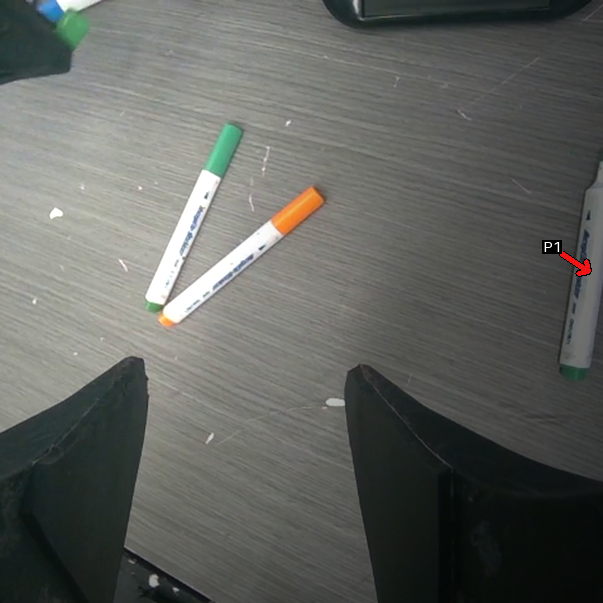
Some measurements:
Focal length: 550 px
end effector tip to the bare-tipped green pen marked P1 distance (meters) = 0.199
